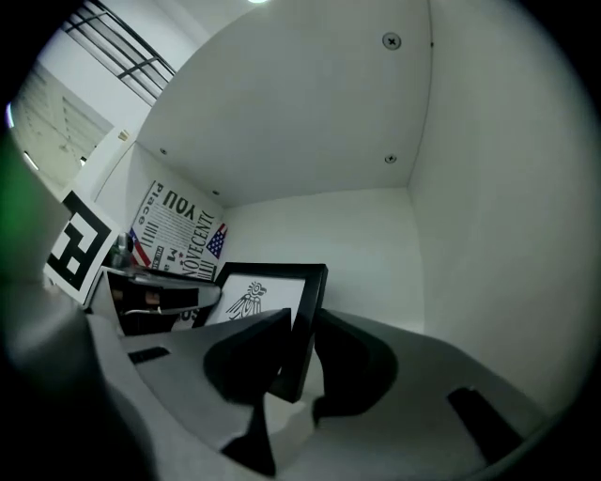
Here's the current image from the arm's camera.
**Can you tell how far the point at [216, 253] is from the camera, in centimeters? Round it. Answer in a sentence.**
The range from the camera to the point at [216, 253] is 27 cm.

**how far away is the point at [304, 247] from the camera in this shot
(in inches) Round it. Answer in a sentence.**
In this image, the depth of the point at [304, 247] is roughly 8 in.

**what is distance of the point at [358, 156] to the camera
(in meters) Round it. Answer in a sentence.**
Seen from the camera, the point at [358, 156] lies at a depth of 0.15 m.

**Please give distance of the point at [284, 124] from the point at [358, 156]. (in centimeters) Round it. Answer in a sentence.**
The point at [284, 124] and the point at [358, 156] sit about 10 cm from each other.

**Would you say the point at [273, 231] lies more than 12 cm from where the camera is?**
yes

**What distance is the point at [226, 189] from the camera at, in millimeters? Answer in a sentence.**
From the viewpoint of this photo, the point at [226, 189] is 249 mm away.

